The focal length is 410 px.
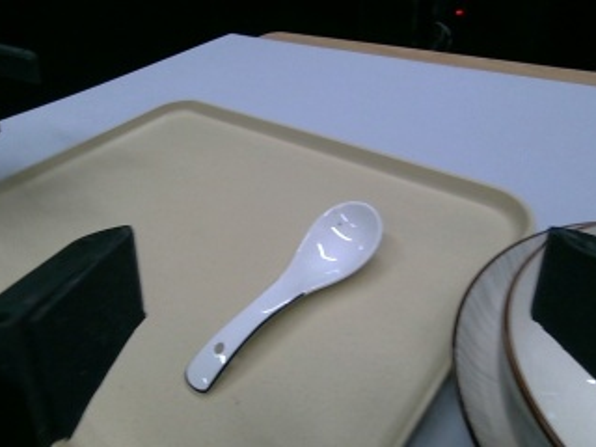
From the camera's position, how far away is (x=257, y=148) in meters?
0.362

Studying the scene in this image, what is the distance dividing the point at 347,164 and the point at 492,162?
0.362 feet

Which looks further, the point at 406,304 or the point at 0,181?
the point at 0,181

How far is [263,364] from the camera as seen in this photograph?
198 millimetres

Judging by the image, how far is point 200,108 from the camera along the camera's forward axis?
0.431 metres

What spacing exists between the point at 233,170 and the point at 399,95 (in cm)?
19.5

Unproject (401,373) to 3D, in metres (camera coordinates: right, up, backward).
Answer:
(0.047, -0.068, -0.184)

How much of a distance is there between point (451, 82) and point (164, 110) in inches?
12.17

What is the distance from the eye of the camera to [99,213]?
0.314m

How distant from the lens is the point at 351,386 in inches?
7.20

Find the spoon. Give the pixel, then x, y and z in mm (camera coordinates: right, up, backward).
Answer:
(297, 287), at (-1, -36, -227)

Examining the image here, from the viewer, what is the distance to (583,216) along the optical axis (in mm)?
253

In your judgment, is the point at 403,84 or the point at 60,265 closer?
the point at 60,265

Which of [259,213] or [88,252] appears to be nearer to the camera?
[88,252]

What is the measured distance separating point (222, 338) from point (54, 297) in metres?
0.154

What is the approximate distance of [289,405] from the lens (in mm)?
180

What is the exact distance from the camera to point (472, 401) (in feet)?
0.476

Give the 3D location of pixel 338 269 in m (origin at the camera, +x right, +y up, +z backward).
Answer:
(0.023, -0.026, -0.231)

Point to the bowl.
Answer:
[557,382]
